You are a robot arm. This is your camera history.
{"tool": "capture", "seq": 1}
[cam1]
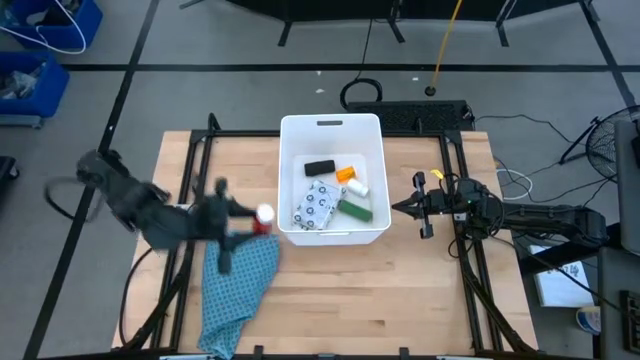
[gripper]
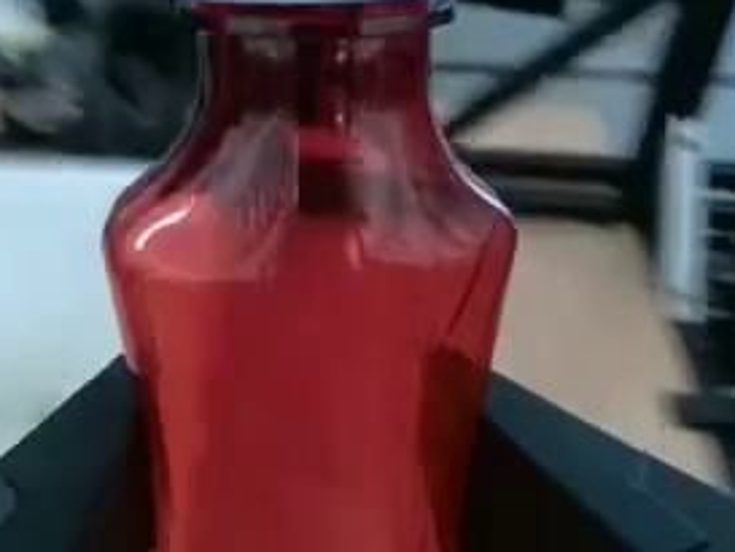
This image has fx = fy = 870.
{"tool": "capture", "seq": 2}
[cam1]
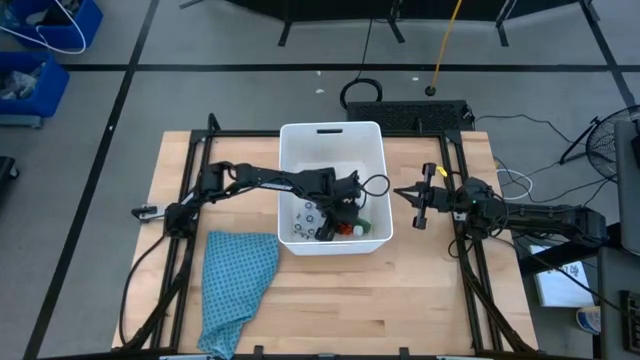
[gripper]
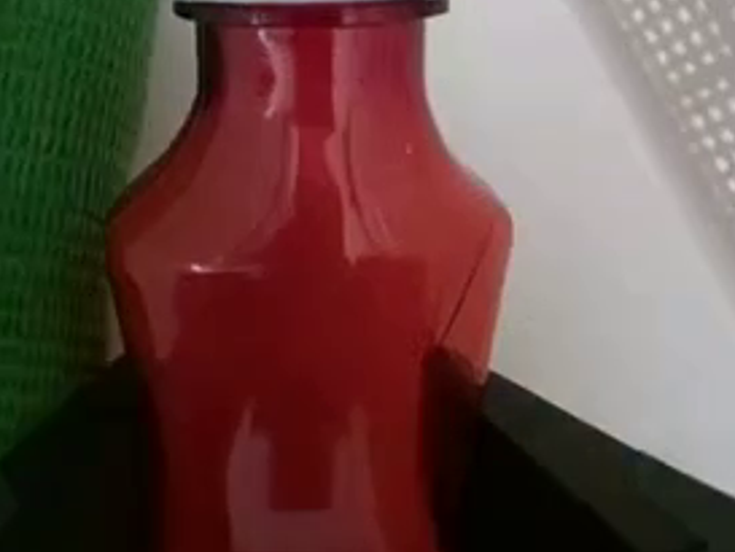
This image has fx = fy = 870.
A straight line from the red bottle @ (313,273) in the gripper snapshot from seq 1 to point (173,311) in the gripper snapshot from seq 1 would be 0.6in long.
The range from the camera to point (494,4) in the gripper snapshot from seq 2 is 5.7in.
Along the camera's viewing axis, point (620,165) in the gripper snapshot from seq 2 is 5.8in out.
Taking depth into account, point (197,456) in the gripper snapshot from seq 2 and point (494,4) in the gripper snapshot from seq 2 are 3.7in apart.
